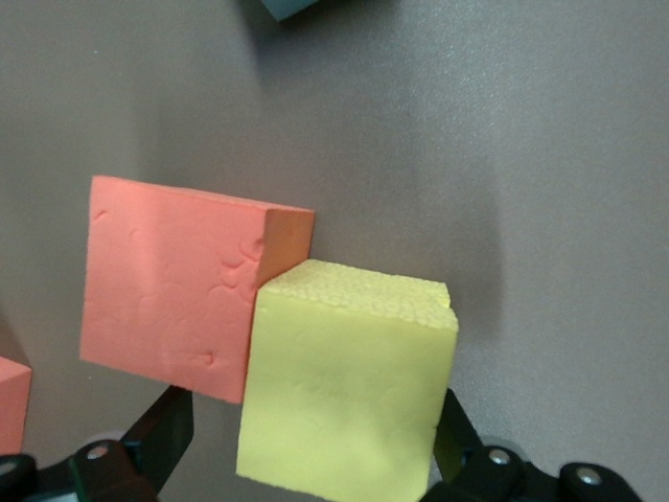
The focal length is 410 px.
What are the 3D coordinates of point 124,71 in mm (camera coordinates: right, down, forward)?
(-98, -85, 185)

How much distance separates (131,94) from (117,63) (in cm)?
1.6

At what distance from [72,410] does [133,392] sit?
1.58 inches

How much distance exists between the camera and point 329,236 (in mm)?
175

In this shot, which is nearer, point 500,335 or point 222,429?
point 500,335

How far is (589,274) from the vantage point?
15.7cm

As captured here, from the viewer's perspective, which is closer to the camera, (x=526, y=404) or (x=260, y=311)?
(x=260, y=311)

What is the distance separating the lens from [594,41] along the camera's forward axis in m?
0.148

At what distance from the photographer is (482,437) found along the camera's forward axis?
0.560ft

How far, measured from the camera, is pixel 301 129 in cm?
17.2

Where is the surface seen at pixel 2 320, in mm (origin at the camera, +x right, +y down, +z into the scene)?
(-180, 35, 215)

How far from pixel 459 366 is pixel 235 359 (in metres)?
0.097

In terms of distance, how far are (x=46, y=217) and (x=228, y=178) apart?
0.332ft

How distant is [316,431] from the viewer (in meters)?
0.121

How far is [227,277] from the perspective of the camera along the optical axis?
0.396 ft

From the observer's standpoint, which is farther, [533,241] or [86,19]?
[86,19]

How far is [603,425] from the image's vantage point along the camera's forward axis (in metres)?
0.163
